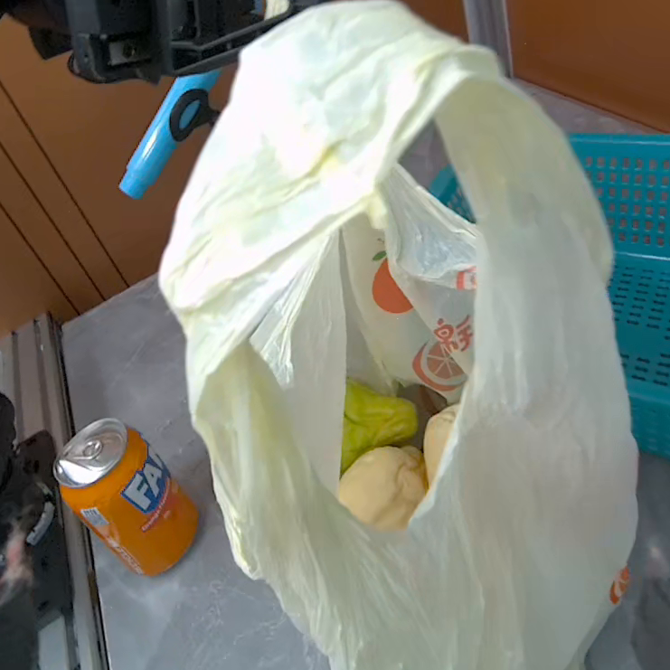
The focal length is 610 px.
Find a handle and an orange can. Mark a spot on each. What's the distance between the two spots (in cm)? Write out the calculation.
Handle: pixel (145, 164), depth ≈ 62.8 cm
Orange can: pixel (120, 488), depth ≈ 42.5 cm
Difference across the image ≈ 24.8 cm
Depth difference = 62.8 - 42.5 = 20.3 cm
Distance = √(difference across the image² + depth difference²) = √(24.8² + 20.3²) = 32.0 cm
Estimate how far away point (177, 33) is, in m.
0.28
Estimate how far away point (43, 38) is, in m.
0.34
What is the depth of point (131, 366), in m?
0.69
